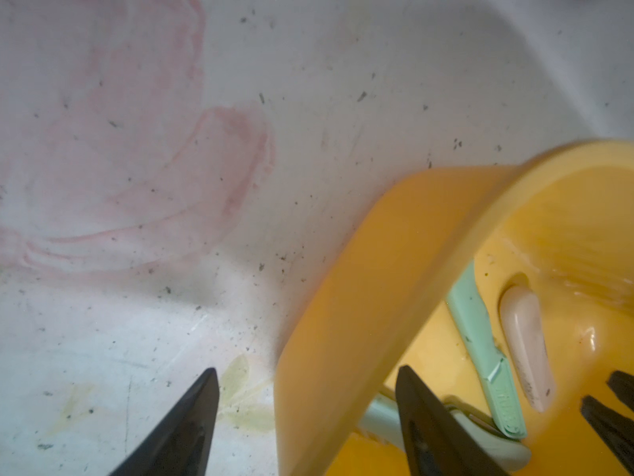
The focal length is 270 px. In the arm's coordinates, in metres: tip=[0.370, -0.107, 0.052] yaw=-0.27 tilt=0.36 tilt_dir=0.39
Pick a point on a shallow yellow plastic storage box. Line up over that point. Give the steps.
Shallow yellow plastic storage box: pixel (621, 276)
Spot straight below the gripper: (291, 334)
Offset right in the picture ≈ 0.180 m
Offset up in the picture ≈ 0.013 m
Picture right, in the arm's axes = (cos(yaw), sin(yaw)) = (cos(-0.27), sin(-0.27)) = (0.964, -0.267)
Picture up, in the arm's axes = (-sin(yaw), cos(yaw)) = (0.267, 0.964)
Move = offset right × picture right + offset up × picture up = 0.180 × (0.964, -0.267) + 0.013 × (0.267, 0.964) = (0.177, -0.036) m
New position = tip + move = (0.370, -0.107) + (0.177, -0.036) = (0.547, -0.143) m
Distance to move = √(0.177² + (-0.036)²) = 0.181 m
Lined up before moving (within 0.02 m)? 0.181 ≥ 0.02, so no
